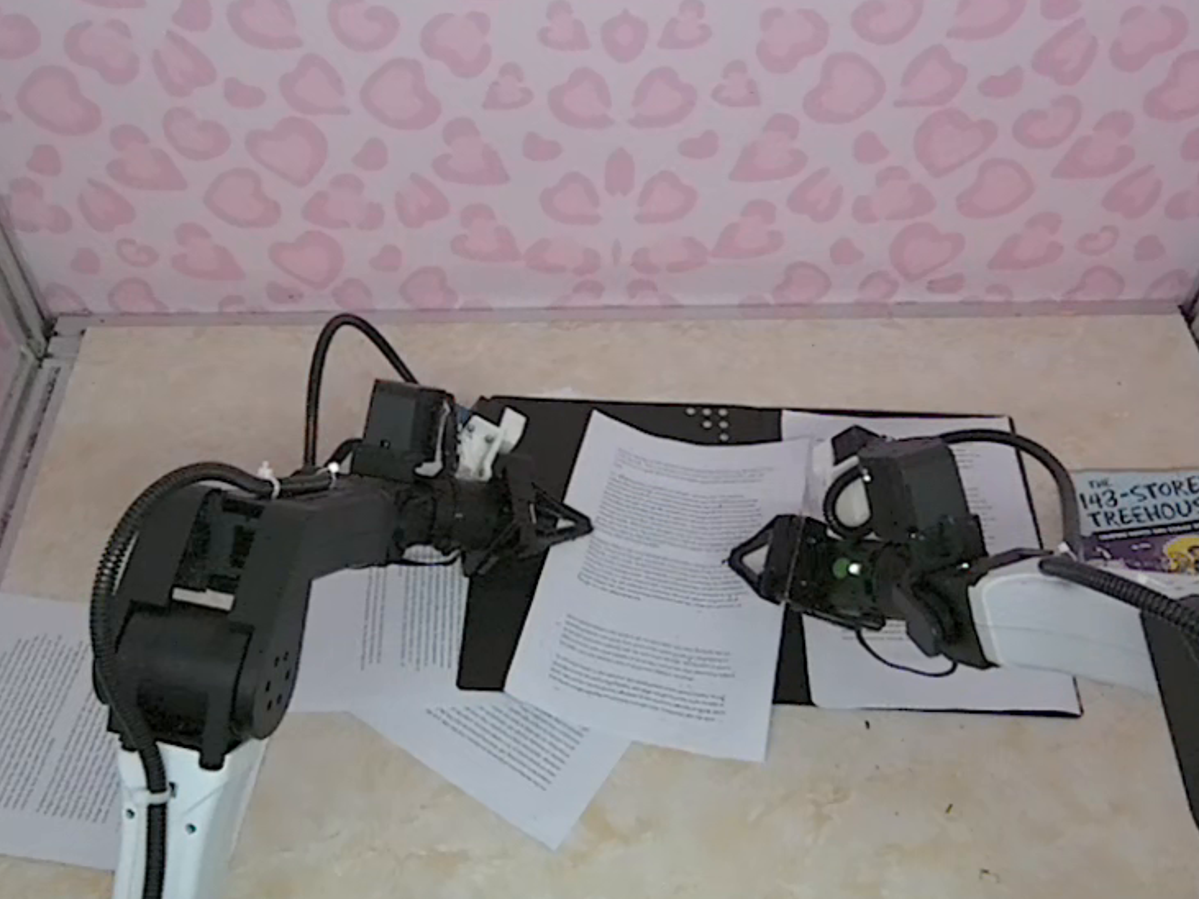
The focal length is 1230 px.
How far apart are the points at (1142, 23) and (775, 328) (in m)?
0.417
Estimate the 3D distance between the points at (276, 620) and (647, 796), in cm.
39.7
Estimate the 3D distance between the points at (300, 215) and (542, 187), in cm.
23.3
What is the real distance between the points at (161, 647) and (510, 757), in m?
0.378
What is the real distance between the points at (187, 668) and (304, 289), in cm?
67.9
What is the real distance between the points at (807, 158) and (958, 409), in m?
0.276
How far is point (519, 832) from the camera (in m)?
0.899
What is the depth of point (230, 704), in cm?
62.4
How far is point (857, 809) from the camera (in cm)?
91.5
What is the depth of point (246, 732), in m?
0.635
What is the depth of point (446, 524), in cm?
96.4
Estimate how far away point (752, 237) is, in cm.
120.3
